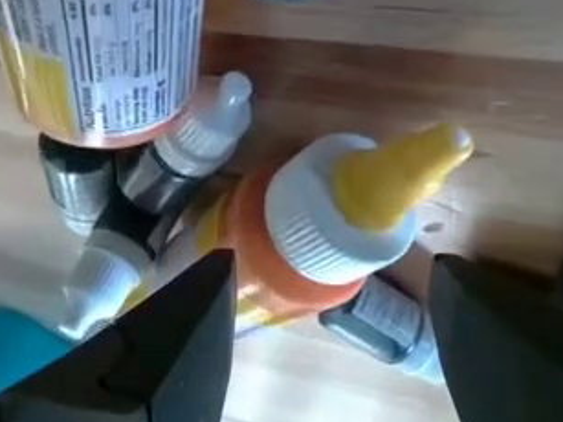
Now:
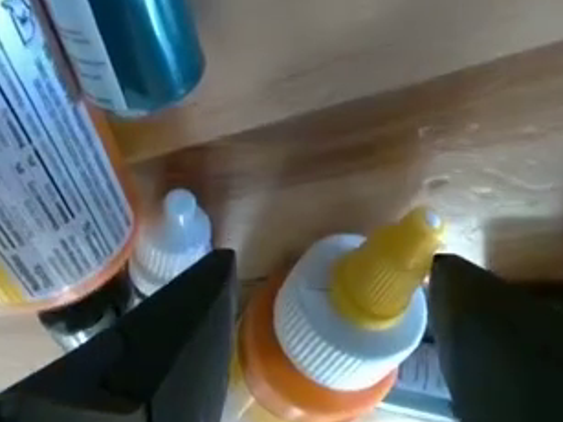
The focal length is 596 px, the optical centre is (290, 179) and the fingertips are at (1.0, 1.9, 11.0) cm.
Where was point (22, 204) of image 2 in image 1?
[121, 42]
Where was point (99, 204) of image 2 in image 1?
[179, 65]
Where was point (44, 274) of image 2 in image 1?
[105, 114]
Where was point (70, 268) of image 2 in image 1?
[129, 117]
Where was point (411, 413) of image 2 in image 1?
[354, 341]
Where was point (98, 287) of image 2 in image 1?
[136, 144]
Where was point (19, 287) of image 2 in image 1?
[74, 118]
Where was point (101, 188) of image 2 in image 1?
[187, 50]
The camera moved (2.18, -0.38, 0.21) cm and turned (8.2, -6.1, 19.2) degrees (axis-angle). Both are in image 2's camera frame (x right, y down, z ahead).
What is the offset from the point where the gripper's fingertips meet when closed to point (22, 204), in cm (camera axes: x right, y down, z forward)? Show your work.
Same point in image 1: (121, 42)
Lens distortion: small
With the camera's turn undone = (121, 42) rotated by (-8.2, 6.1, -19.2) degrees = (169, 180)
Disparity in x = 169 − 22 = 147 px
Pixels from centre = 169 − 290 = -121 px
Depth = (focal length × move right − pixels from centre × move ahead) ÷ disparity = (596 × 2.18 − (-121) × 0.21) ÷ 147 = (1299.28 − (-25.41)) ÷ 147 = 1324.69 ÷ 147 = 9.0 cm
Right of the camera = (x − centre x) × depth ÷ focal length = (22 − 290) × 9.0 ÷ 596 = -4.0 cm
Down from the camera = (y − centre y) × depth ÷ focal length = (204 − 179) × 9.0 ÷ 596 = 0.4 cm
From the fingertips = (right, down, depth) − fingertips = (-4.0, 0.4, 9.0) − (1.0, 1.9, 11.0) = (-5.0, -1.5, -2.0) cm
Between the fingers? no
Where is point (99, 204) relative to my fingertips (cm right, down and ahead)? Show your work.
Same point in image 1: (179, 65)
Lens distortion: small
With the camera's turn undone = (179, 65) rotated by (-8.2, 6.1, -19.2) degrees = (227, 182)
Disparity in x = 227 − 99 = 128 px
Pixels from centre = 227 − 290 = -63 px
Depth = (focal length × move right − pixels from centre × move ahead) ÷ disparity = (596 × 2.18 − (-63) × 0.21) ÷ 128 = (1299.28 − (-13.23)) ÷ 128 = 1312.51 ÷ 128 = 10.3 cm
Right of the camera = (x − centre x) × depth ÷ focal length = (99 − 290) × 10.3 ÷ 596 = -3.3 cm
Down from the camera = (y − centre y) × depth ÷ focal length = (204 − 179) × 10.3 ÷ 596 = 0.4 cm
From the fingertips = (right, down, depth) − fingertips = (-3.3, 0.4, 10.3) − (1.0, 1.9, 11.0) = (-4.3, -1.5, -0.7) cm
Between the fingers? maybe
